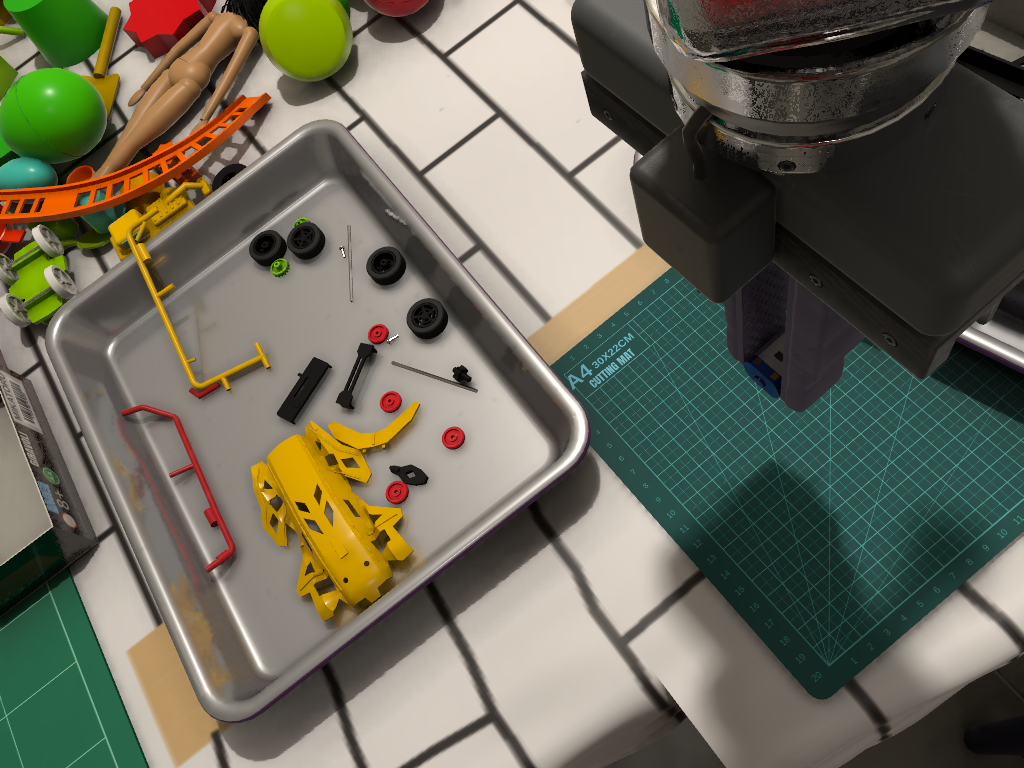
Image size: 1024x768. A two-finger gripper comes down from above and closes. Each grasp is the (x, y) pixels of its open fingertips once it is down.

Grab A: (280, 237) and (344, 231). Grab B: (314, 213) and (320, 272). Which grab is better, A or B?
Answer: B

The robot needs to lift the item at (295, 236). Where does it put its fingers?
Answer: [[310, 216], [310, 274]]

